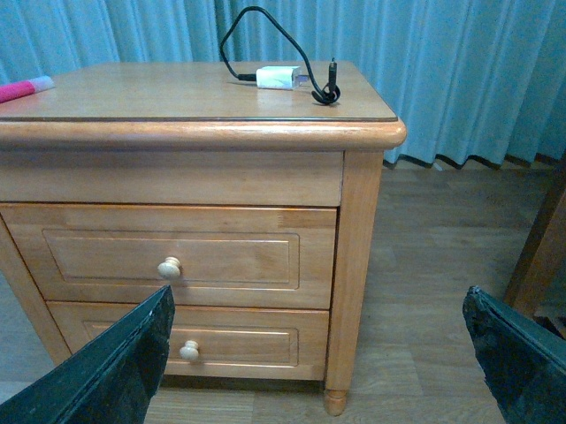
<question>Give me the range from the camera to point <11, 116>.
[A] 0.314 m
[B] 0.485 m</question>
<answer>A</answer>
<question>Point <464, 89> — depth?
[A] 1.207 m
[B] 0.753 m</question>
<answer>A</answer>
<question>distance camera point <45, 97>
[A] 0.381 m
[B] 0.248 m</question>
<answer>A</answer>
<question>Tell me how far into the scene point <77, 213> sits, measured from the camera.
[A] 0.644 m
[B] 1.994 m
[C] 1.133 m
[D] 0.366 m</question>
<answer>D</answer>
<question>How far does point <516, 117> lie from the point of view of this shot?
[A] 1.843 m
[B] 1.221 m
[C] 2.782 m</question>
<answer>B</answer>
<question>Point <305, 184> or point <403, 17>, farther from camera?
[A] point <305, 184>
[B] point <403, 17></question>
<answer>B</answer>
